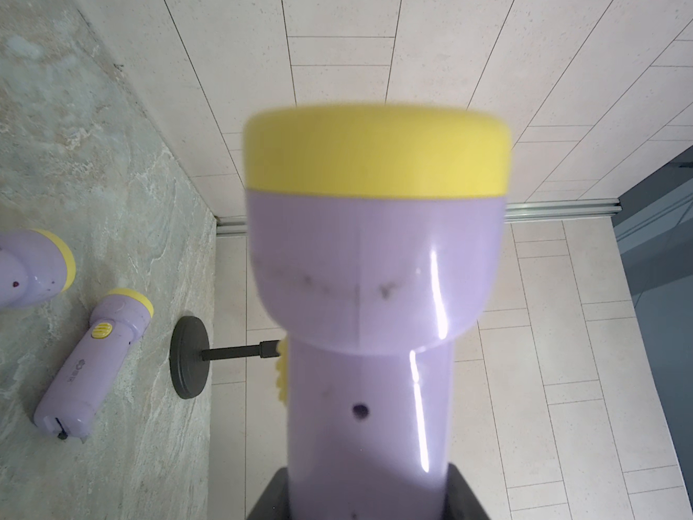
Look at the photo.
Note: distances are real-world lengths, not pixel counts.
dist pixel x=354, y=7 to pixel x=84, y=12?
=> About 27.7 centimeters, straight-line.
Quick check: how far is pixel x=238, y=35 from pixel x=588, y=355?
=> Just about 85.4 centimeters.
Depth reading at pixel x=497, y=25?
=> 42.4 centimeters.
Is pixel x=588, y=355 more in the foreground than pixel x=586, y=69?
=> No
Nearer to camera: pixel x=536, y=194, or pixel x=354, y=7?
=> I'd say pixel x=354, y=7.
how far apart pixel x=536, y=194 and pixel x=586, y=69
=> The distance is about 32.8 centimeters.
